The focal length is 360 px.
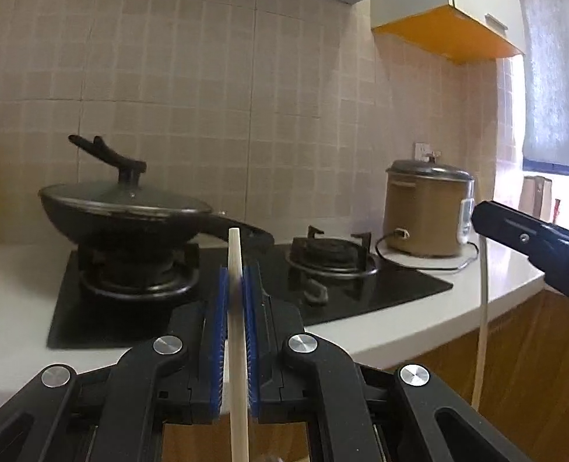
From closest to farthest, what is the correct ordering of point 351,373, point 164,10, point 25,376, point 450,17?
point 351,373
point 25,376
point 164,10
point 450,17

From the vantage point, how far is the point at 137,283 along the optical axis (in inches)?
21.97

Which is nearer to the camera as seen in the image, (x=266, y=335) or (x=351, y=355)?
(x=266, y=335)

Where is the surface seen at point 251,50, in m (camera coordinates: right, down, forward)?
(-0.080, -0.487, 0.882)

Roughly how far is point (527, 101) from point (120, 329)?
5.498 feet

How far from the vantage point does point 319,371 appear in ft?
0.25

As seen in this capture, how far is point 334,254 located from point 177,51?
62.4 centimetres

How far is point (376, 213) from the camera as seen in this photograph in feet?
3.97

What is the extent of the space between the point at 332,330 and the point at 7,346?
0.44 meters

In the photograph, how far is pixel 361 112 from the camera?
3.594 ft

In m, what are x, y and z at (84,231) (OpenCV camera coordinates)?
(-0.294, 0.006, 0.475)

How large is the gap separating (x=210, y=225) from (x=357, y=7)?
1000 mm

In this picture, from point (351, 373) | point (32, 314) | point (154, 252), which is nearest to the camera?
point (351, 373)

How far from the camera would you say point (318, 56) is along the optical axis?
3.217 ft

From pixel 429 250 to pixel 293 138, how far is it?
0.49 meters

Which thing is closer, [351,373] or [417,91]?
[351,373]

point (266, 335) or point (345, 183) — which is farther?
point (345, 183)

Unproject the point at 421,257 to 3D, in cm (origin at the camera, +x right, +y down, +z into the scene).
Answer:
(36.4, 7.6, 90.8)

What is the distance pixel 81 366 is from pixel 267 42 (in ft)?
2.96

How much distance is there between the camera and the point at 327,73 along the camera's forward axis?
1007mm

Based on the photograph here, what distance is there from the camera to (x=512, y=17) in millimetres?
924

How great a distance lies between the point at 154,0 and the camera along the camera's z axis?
0.73 m

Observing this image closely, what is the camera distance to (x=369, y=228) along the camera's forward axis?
1209mm
